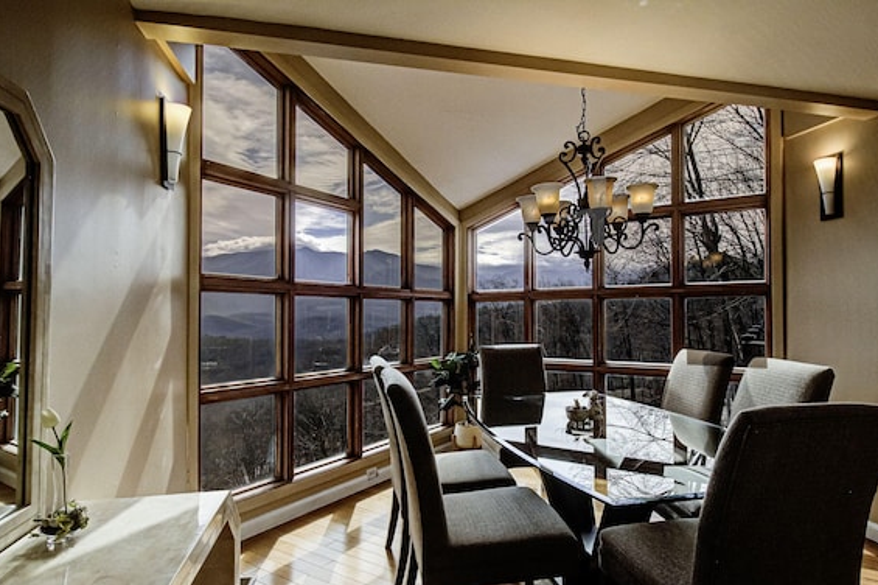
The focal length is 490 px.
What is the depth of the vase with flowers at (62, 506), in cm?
130.5
